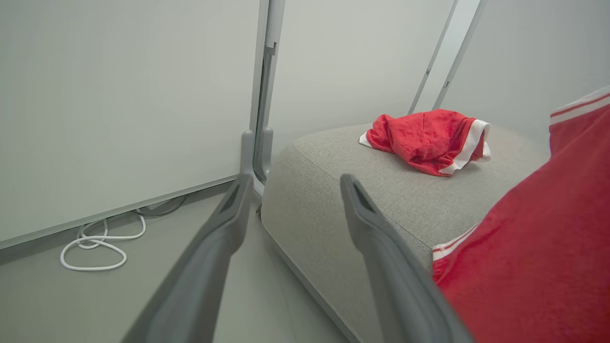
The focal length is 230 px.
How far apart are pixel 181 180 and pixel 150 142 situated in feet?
0.49

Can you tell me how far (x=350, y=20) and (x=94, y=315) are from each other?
3.380ft

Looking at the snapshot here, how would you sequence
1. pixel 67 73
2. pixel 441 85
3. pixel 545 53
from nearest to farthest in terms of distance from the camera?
pixel 67 73, pixel 545 53, pixel 441 85

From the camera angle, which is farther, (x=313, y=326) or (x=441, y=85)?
(x=441, y=85)

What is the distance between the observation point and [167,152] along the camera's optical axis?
594 mm

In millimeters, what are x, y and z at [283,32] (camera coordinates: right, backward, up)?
(-62, -643, 370)

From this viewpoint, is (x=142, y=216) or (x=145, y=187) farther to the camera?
(x=142, y=216)

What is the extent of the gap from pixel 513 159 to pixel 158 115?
0.85m

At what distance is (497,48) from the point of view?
40.91 inches

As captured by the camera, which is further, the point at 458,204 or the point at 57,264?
the point at 57,264

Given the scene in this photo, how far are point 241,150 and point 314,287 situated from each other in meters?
0.47

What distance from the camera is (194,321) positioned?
0.06 metres

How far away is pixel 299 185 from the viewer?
1.444 feet

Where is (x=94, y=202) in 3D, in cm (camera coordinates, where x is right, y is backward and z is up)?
(-50.1, -53.1, -9.0)

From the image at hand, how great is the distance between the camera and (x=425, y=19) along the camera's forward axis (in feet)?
3.42

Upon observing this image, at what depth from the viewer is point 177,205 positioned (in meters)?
0.72

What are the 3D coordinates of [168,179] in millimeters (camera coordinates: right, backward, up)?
(-377, -632, -41)

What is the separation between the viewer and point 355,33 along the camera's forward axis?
814mm

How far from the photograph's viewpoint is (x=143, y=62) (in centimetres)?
46.9

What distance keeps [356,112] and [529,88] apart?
0.76m

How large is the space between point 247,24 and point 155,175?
45.4 centimetres

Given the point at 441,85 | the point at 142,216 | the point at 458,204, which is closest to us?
the point at 458,204

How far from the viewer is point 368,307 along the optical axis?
1.135ft
